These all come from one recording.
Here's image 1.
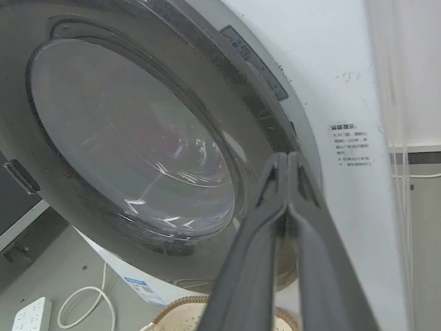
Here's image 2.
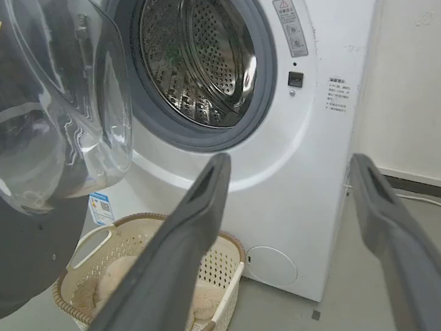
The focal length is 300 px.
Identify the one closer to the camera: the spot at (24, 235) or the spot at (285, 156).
spot at (24, 235)
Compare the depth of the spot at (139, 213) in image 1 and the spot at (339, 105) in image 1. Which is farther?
spot at (139, 213) in image 1
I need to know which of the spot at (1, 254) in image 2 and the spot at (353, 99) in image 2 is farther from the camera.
spot at (353, 99) in image 2
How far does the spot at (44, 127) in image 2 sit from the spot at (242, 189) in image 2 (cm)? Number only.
33.4
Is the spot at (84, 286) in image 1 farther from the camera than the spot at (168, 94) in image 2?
yes
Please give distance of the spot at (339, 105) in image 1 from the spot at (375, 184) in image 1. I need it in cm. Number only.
8.8
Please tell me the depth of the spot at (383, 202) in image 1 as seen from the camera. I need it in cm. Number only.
26.8
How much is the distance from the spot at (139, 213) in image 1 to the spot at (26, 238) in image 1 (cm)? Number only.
104.7
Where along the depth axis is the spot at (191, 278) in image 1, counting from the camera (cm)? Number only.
47.5
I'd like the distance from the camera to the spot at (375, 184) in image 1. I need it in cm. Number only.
25.9
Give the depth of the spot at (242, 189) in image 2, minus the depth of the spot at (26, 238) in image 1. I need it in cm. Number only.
-77.7
